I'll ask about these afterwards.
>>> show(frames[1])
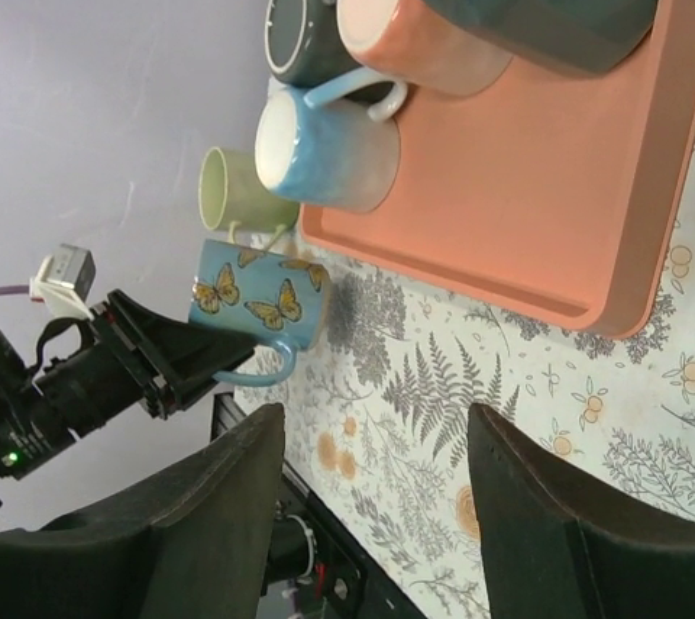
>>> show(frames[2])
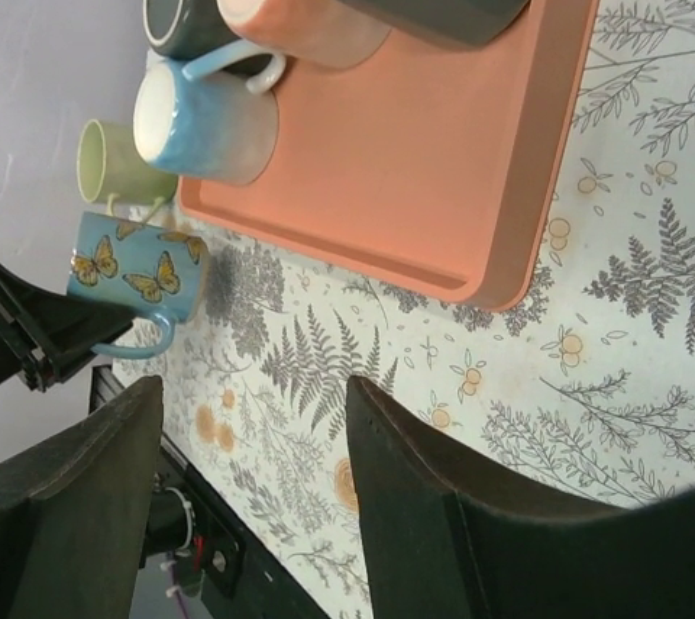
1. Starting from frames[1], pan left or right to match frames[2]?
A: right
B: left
A
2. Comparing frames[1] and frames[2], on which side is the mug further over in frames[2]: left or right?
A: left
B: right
A
